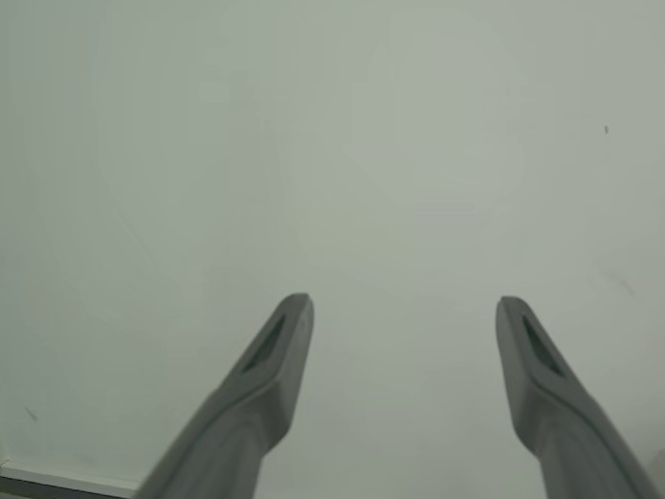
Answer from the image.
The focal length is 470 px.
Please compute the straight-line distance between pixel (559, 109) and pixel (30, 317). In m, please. 0.802
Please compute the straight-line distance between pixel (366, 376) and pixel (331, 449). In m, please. 0.137
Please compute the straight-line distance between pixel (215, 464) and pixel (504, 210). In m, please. 0.473
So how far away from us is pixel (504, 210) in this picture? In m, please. 0.491
